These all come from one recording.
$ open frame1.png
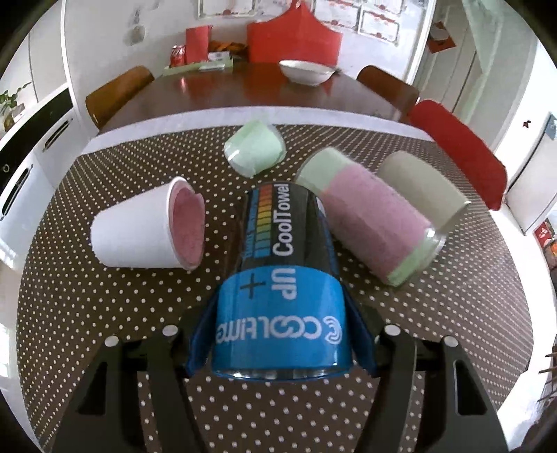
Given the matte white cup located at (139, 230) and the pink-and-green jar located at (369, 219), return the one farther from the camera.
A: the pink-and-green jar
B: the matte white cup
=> A
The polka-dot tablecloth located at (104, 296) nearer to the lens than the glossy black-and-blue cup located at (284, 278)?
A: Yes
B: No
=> B
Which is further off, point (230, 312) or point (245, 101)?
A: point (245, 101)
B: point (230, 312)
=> A
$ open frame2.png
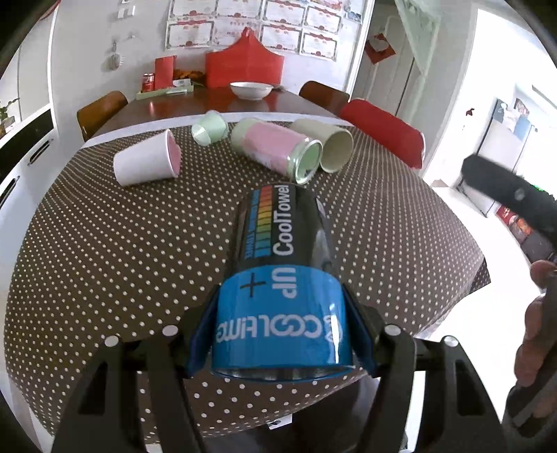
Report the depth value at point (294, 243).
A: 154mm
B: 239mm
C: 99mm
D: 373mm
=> C
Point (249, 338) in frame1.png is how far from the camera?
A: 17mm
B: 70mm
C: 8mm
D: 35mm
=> B
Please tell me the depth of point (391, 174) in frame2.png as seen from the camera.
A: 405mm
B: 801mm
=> A
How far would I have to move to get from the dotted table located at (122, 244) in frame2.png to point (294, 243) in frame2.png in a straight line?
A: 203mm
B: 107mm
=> A
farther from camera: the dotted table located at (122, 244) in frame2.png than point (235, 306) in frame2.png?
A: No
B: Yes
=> B
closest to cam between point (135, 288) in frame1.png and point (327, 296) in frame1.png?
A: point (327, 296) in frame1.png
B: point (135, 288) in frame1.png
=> A
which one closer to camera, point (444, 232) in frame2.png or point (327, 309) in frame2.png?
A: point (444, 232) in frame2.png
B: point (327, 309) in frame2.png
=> B
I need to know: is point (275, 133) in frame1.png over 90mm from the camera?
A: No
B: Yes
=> B
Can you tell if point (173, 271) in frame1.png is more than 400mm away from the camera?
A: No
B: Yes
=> A
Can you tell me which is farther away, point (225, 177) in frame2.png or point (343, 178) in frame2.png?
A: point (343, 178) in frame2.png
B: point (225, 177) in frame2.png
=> A
